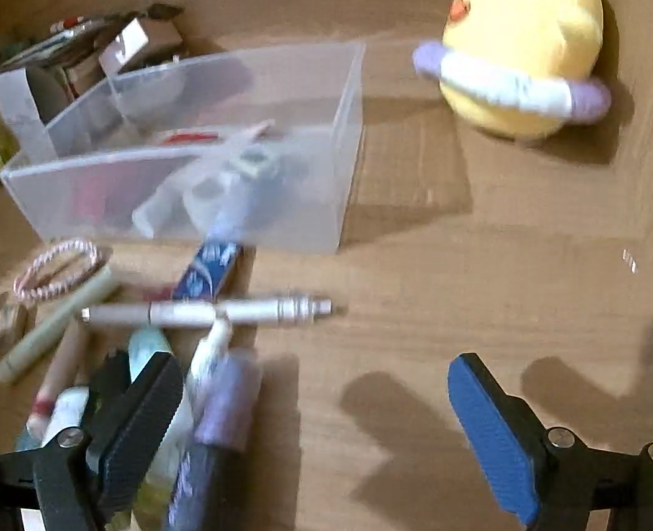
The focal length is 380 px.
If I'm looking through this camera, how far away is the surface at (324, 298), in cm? 19.6 cm
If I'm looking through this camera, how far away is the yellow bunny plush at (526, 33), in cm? 18.7 cm
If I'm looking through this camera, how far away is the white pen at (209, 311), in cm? 18.0 cm
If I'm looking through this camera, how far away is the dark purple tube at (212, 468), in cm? 12.0 cm
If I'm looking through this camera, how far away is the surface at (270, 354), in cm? 17.8 cm
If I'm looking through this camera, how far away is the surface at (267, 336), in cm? 18.5 cm
